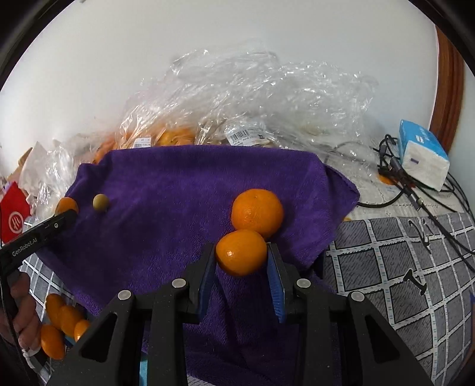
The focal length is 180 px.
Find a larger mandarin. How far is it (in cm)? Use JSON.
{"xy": [257, 213], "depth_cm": 13.3}
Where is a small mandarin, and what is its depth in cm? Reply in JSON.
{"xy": [241, 252], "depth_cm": 10.2}
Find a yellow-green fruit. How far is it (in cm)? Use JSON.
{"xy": [100, 202], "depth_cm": 18.7}
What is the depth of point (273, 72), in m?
0.218
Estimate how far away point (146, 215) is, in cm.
18.3
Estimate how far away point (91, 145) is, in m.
0.276
